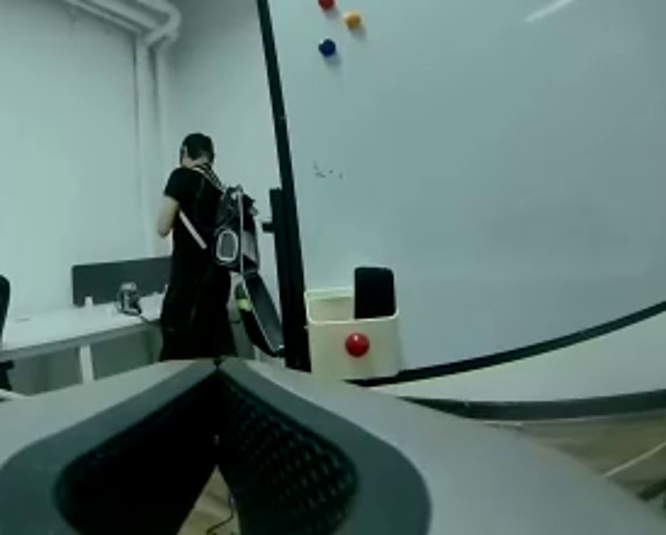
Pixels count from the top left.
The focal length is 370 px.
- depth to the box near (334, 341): 50.1 centimeters
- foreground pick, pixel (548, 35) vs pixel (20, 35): pixel (548, 35)
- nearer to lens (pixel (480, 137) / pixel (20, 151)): pixel (480, 137)
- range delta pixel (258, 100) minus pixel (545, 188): 151.4 centimeters
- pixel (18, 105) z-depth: 148.2 centimeters
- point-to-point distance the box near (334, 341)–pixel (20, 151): 220.4 centimeters
